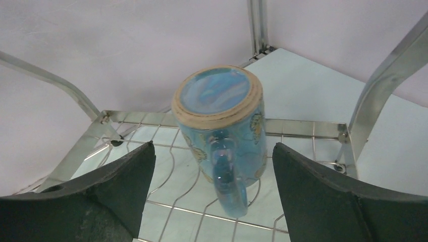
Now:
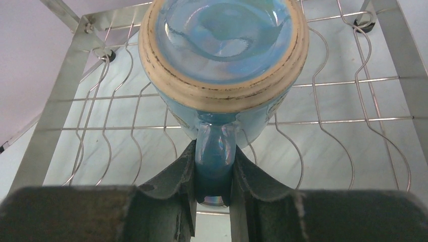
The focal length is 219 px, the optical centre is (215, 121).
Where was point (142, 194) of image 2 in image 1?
on the gripper
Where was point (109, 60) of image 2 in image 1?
[114, 145]
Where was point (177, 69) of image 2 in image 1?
moved
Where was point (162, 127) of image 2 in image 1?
hidden
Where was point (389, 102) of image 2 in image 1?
out of view
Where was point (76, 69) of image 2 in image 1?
[82, 153]
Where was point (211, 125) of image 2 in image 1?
moved
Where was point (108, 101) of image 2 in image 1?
hidden
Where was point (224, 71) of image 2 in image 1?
moved
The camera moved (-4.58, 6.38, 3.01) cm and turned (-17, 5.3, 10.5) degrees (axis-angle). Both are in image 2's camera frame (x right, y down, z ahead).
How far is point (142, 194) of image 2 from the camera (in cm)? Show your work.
Same point in image 1: it moves with the camera, so can't triangulate
Depth ≈ 3.9 cm
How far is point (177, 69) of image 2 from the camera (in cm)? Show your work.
Same point in image 1: it moved, so can't triangulate
Depth ≈ 9.8 cm
